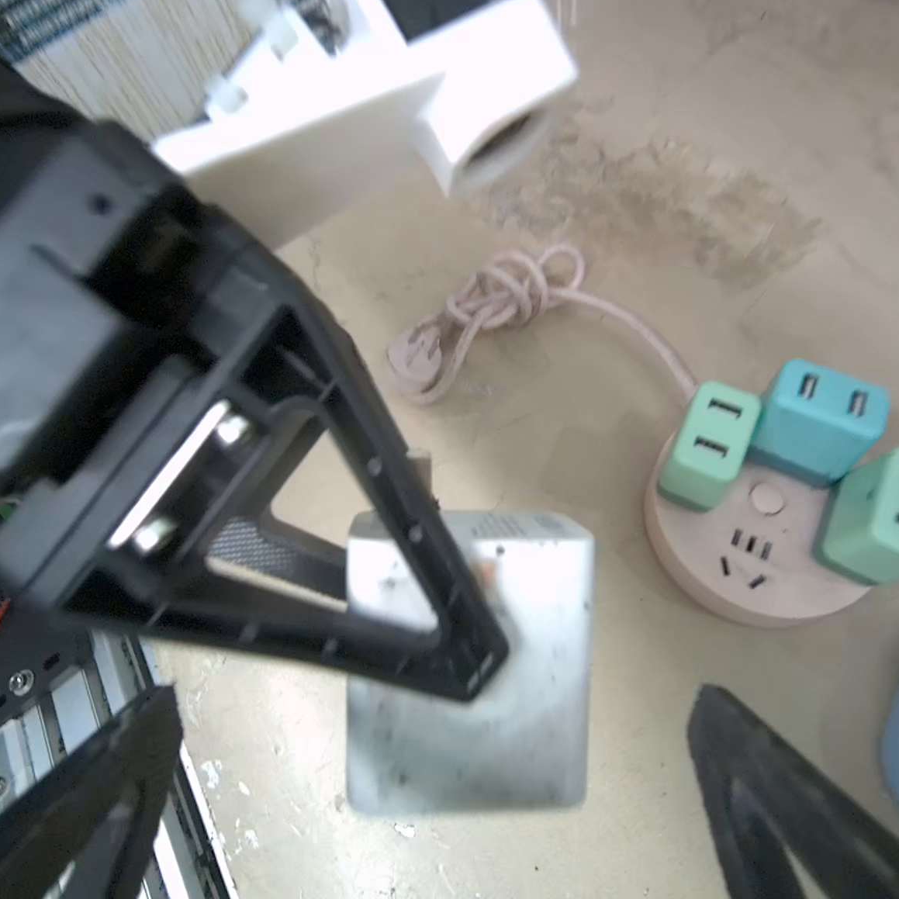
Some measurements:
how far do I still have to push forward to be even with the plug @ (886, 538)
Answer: 8.9 cm
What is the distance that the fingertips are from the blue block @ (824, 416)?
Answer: 20.1 cm
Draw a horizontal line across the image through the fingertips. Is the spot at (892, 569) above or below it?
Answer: Above
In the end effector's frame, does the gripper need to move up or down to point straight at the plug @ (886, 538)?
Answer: Down
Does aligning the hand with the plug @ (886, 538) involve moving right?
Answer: Yes
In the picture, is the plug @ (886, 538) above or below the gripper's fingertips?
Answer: Above
